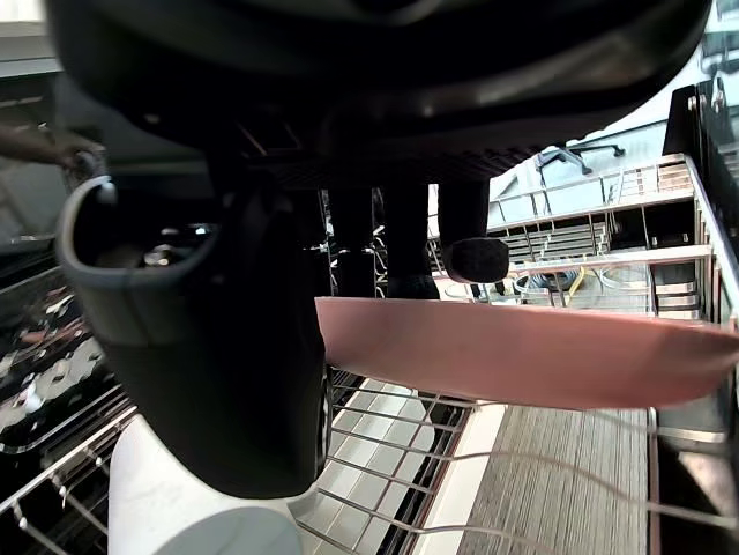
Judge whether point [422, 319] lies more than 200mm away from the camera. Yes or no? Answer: No.
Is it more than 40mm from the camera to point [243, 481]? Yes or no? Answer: Yes.
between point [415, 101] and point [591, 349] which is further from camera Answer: The farther one is point [591, 349].
